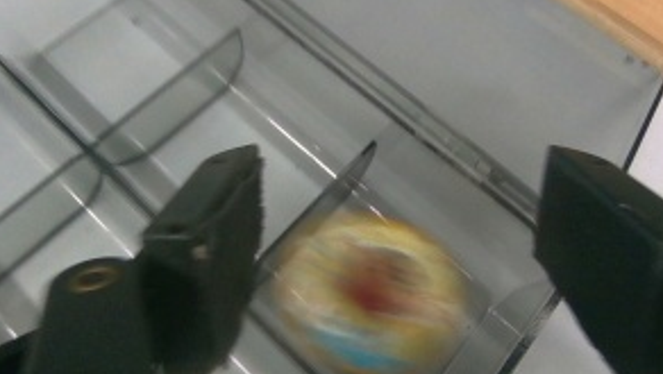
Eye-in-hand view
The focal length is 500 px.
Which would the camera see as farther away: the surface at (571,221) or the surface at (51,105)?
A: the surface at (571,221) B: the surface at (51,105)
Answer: B
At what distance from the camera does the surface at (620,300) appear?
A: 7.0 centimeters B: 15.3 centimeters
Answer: A
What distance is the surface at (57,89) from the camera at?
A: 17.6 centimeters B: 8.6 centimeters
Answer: A
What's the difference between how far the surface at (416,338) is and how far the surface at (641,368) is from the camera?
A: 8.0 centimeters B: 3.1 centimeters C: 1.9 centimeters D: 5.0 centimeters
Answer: A
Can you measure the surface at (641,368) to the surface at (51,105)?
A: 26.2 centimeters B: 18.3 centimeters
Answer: B
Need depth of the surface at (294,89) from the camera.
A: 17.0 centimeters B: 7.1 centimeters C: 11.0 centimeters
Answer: A
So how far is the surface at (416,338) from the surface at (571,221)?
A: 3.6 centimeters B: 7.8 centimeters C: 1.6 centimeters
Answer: B
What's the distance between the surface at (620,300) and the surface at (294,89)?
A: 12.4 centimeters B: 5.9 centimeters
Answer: A
